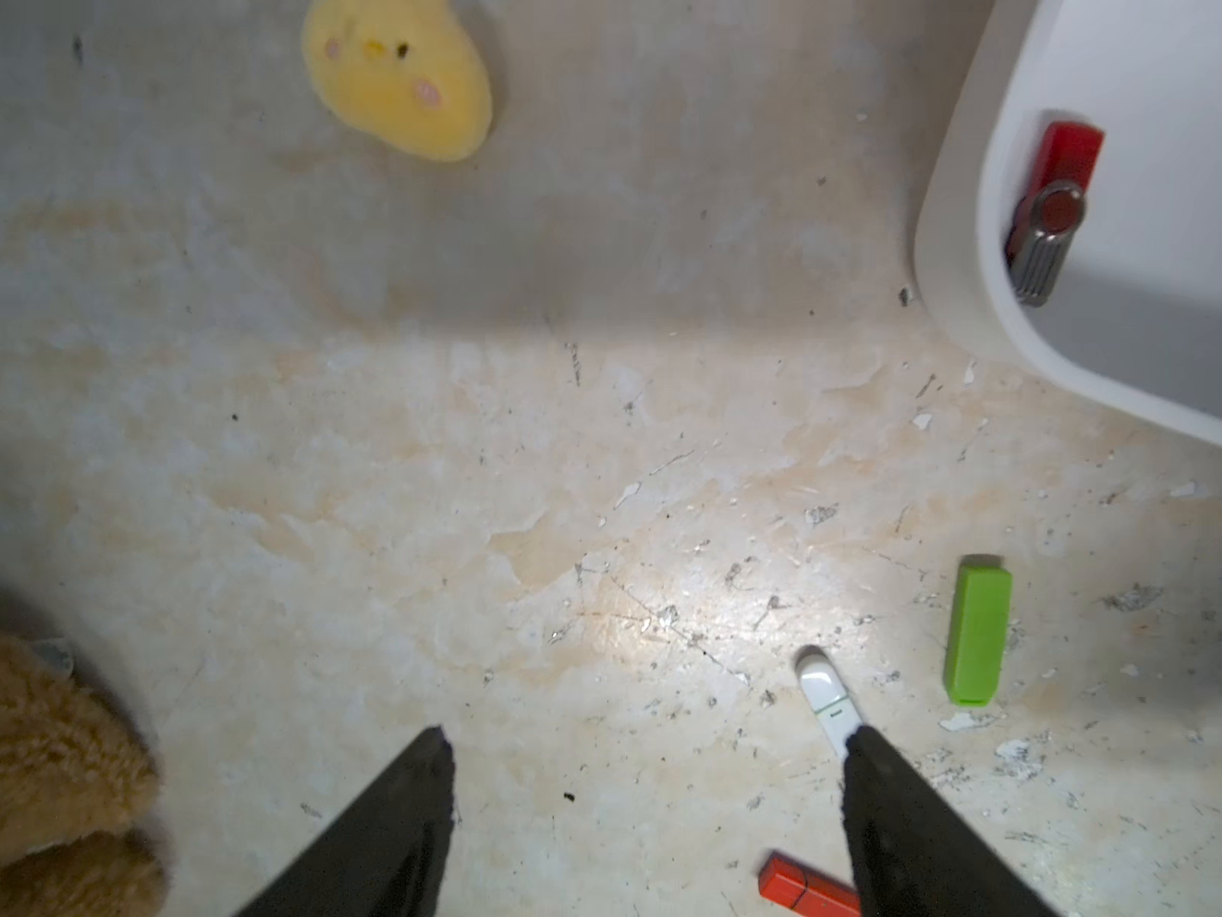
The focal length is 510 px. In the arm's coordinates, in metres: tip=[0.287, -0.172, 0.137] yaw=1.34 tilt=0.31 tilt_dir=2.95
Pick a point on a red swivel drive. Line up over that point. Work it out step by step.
Red swivel drive: at (1054, 206)
Where the gripper would land: (668, 537)
Gap right in the image ≈ 0.134 m
Gap up in the image ≈ 0.118 m
Image right, in the arm's axes = (cos(yaw), sin(yaw)) = (cos(1.34), sin(1.34)) = (0.229, 0.973)
Image up, in the arm's axes = (-sin(yaw), cos(yaw)) = (-0.973, 0.229)
Move = gap right × image right + gap up × image up = 0.134 × (0.229, 0.973) + 0.118 × (-0.973, 0.229) = (-0.084, 0.157) m
Target = tip + move = (0.287, -0.172) + (-0.084, 0.157) = (0.203, -0.015) m
Distance to move = √((-0.084)² + 0.157²) = 0.178 m
Lined up already (within 0.02 m)? 0.178 ≥ 0.02, so no
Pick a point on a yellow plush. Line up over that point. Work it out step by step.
Yellow plush: at (399, 76)
Where the gripper would land: (668, 537)
Gap right in the image ≈ -0.087 m
Gap up in the image ≈ 0.154 m
Image right, in the arm's axes = (cos(yaw), sin(yaw)) = (cos(1.34), sin(1.34)) = (0.229, 0.973)
Image up, in the arm's axes = (-sin(yaw), cos(yaw)) = (-0.973, 0.229)
Move = gap right × image right + gap up × image up = -0.087 × (0.229, 0.973) + 0.154 × (-0.973, 0.229) = (-0.170, -0.049) m
Target = tip + move = (0.287, -0.172) + (-0.170, -0.049) = (0.117, -0.221) m
Distance to move = √((-0.170)² + (-0.049)²) = 0.177 m
Lined up already (within 0.02 m)? 0.177 ≥ 0.02, so no
